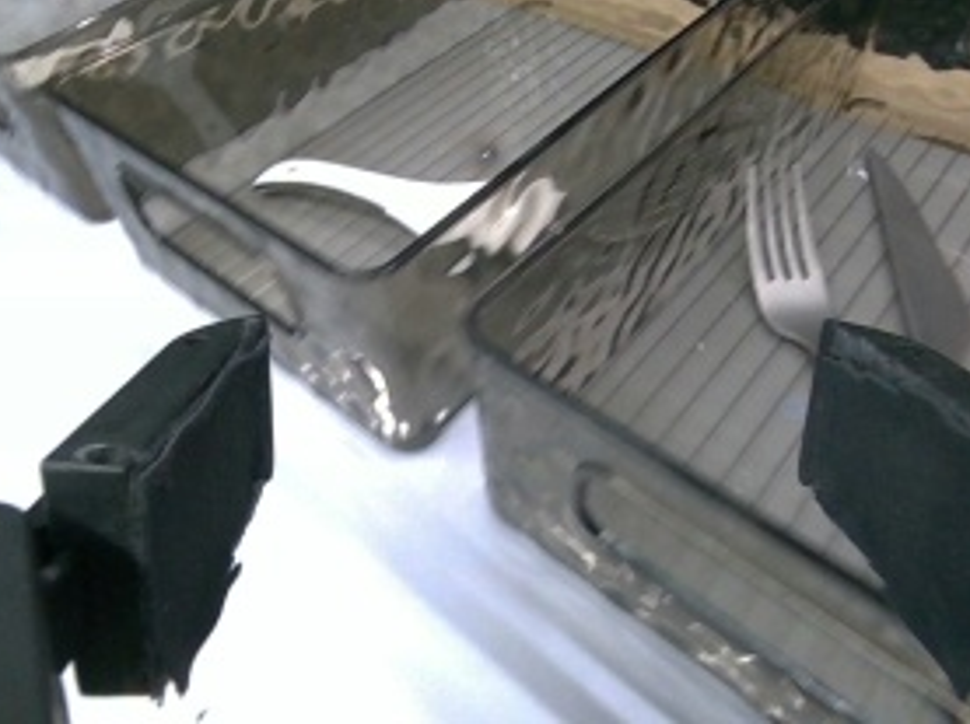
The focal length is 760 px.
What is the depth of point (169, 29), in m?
0.293
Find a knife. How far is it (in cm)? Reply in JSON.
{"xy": [922, 274], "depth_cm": 25.5}
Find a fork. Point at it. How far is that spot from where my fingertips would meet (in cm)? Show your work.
Where the fingertips would meet: pixel (521, 349), depth ≈ 11.2 cm
Fork: pixel (786, 274), depth ≈ 25.9 cm
Ahead = object depth - fingertip depth = 25.9 - 11.2 = 14.7 cm
Right of the fingertips ≈ 10.2 cm
Down from the fingertips ≈ -1.7 cm
Distance = sqrt(ahead^2 + right^2 + down^2) = sqrt(14.7^2 + 10.2^2 + (-1.7)^2) = 18.0 cm
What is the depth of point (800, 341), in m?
0.240
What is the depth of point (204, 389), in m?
0.076
